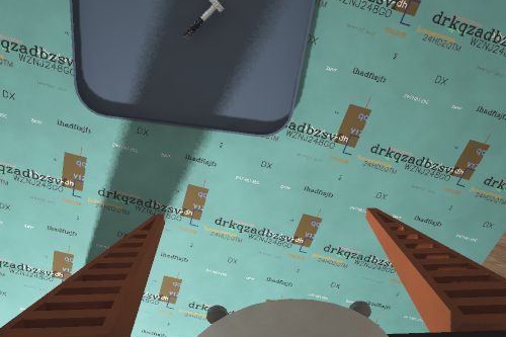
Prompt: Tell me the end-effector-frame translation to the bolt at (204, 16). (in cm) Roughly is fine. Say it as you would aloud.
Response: Left by five centimetres; up by nine centimetres; forward by twenty-eight centimetres

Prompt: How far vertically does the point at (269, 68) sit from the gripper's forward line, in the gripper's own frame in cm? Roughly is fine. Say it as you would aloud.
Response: Up by three centimetres

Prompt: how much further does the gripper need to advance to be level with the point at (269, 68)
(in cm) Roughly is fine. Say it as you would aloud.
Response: Twenty-nine centimetres

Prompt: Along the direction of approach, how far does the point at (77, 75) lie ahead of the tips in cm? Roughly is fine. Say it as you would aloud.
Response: Twenty-nine centimetres

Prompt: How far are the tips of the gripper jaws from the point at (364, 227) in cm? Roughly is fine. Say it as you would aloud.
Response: Forty-one centimetres

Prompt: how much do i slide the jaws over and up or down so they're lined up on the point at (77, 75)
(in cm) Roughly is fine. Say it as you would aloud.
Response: Left by twenty-one centimetres; up by two centimetres

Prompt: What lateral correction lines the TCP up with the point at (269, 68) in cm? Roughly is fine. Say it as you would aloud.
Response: Right by three centimetres

